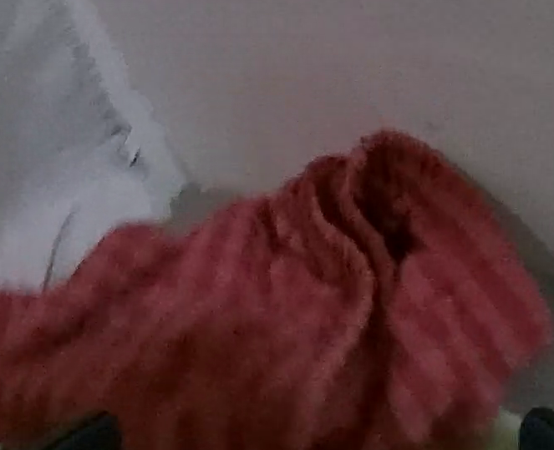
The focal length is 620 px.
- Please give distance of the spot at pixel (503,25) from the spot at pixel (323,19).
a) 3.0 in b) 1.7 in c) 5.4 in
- a
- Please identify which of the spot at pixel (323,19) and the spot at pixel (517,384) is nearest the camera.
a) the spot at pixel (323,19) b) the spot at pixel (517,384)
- b
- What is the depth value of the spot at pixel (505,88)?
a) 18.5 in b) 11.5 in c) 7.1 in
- c
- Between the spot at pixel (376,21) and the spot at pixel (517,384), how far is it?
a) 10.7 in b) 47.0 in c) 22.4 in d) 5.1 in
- d
